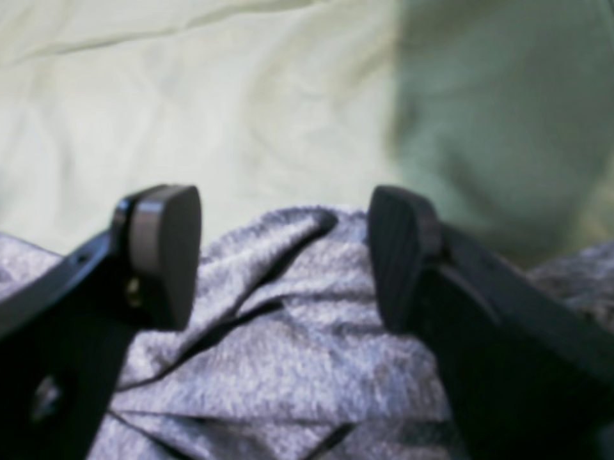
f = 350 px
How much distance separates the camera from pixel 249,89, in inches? roughly 9.8 in
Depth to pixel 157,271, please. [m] roughly 0.078 m
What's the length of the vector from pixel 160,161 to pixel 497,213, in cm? roughly 21.2 cm
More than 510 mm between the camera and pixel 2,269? no
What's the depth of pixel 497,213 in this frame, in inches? roughly 6.9 in
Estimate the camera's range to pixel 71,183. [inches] roughly 10.3 in
